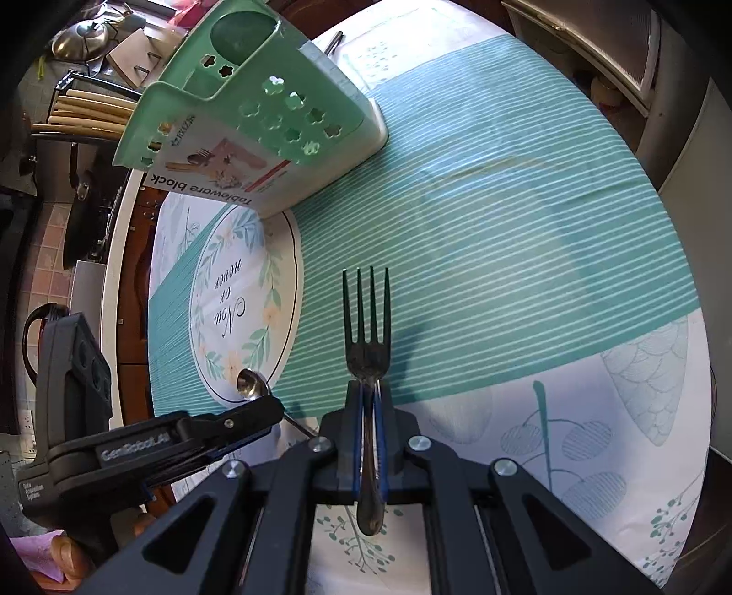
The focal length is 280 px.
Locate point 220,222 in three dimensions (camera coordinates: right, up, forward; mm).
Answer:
(-164, 104, 270)

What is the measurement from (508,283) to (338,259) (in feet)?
0.326

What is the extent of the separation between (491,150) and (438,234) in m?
0.059

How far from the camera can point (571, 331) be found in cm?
9.8

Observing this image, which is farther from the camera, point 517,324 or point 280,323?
point 280,323

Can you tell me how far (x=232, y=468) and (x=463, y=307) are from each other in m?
0.112

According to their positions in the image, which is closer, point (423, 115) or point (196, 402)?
point (423, 115)

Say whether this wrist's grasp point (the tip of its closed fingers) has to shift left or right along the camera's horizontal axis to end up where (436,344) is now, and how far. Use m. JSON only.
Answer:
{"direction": "right", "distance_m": 0.031}

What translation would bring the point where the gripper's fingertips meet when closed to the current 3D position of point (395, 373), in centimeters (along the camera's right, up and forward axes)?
(1.3, 0.7, 1.1)

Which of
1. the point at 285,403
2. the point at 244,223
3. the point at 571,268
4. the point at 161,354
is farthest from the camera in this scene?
the point at 161,354

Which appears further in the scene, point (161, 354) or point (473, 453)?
point (161, 354)

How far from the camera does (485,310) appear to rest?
11.9cm

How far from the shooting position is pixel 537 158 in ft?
0.355

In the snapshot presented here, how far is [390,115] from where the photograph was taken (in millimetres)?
161

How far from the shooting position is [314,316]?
0.174 m

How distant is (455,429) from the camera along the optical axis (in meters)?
0.121

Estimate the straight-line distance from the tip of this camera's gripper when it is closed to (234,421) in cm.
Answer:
8.4

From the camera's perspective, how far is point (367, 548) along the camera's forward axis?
0.456ft

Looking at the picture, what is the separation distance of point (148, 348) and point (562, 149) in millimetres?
622

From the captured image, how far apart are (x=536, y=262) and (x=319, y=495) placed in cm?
12.3

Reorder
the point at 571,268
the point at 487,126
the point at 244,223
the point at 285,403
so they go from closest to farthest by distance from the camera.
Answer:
the point at 571,268, the point at 487,126, the point at 285,403, the point at 244,223

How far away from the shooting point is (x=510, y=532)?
1.66 inches

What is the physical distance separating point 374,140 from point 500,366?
0.501ft

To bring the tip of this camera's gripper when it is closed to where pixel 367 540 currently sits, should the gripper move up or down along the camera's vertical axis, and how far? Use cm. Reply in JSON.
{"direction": "down", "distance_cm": 10.9}

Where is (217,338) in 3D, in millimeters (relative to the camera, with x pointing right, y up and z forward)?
(-145, -21, 244)

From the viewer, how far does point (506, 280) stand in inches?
4.54

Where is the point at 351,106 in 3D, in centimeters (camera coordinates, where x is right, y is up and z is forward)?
(-1.0, 12.3, 13.1)
